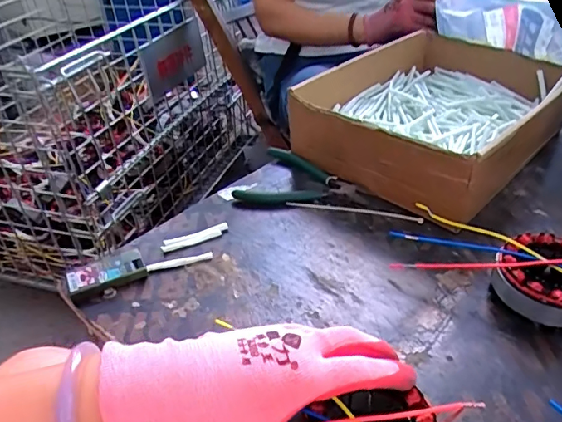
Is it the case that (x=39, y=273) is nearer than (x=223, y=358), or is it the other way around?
(x=223, y=358)

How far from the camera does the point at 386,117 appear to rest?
62.1cm

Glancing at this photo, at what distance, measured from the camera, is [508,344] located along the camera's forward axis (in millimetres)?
380

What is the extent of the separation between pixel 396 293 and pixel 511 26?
1.671 ft

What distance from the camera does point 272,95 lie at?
1084mm

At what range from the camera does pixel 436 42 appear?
0.728 m

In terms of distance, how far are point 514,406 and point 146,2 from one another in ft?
4.990

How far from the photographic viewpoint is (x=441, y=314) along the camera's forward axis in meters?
0.406

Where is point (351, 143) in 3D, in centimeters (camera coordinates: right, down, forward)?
(7.8, -7.4, 52.6)

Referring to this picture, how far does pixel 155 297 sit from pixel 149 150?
69.5 cm

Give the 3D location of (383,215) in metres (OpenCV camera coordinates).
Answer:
(0.111, 0.005, 0.516)

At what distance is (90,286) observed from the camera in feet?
1.428

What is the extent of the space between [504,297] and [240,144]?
1.222 meters

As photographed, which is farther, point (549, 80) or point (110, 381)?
point (549, 80)

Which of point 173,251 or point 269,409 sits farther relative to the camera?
point 173,251

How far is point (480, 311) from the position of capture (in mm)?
409

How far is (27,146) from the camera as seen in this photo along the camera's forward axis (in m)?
1.215

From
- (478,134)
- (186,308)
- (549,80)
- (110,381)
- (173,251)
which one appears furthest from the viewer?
(549,80)

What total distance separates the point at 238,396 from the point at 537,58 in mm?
648

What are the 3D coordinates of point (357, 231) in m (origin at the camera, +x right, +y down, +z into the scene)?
(0.079, 0.021, 0.493)

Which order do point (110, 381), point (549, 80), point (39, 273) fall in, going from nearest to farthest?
point (110, 381), point (549, 80), point (39, 273)

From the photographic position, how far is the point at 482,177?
46.4 cm

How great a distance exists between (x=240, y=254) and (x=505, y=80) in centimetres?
48.1
